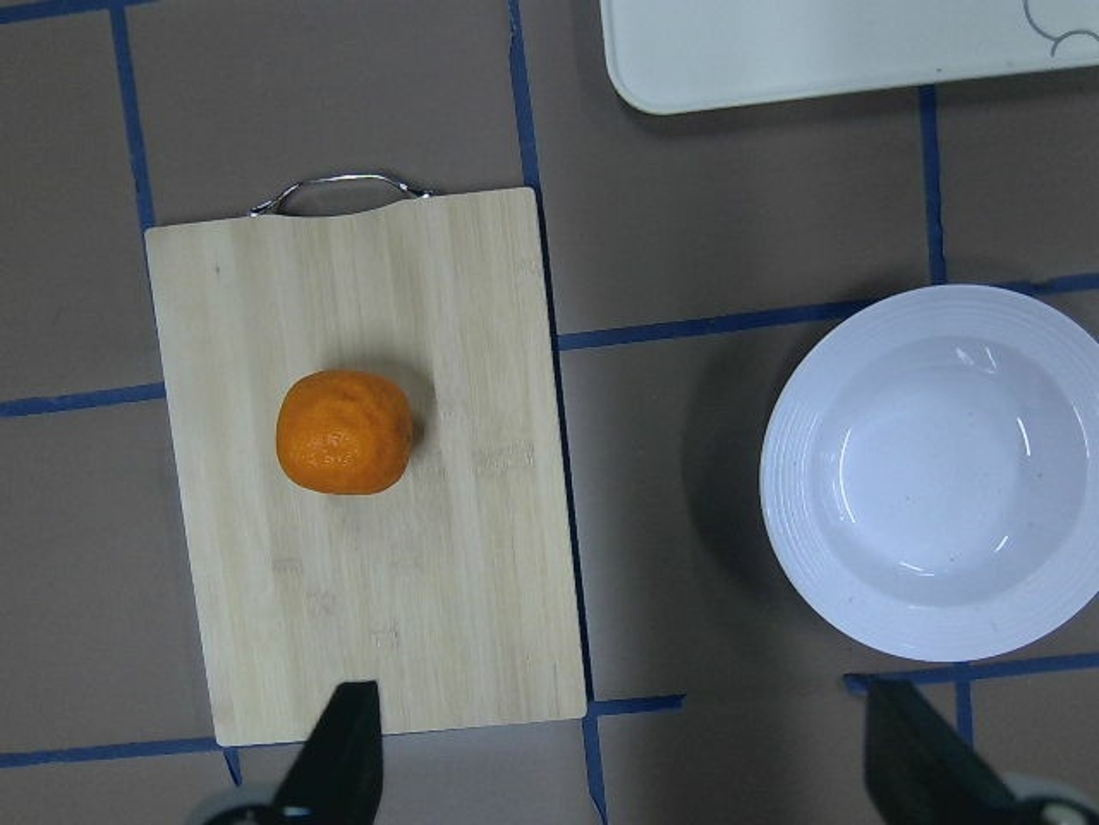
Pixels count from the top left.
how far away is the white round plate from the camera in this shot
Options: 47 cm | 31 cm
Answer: 47 cm
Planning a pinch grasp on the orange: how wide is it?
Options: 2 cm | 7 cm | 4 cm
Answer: 7 cm
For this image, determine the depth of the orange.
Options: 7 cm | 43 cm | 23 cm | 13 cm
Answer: 43 cm
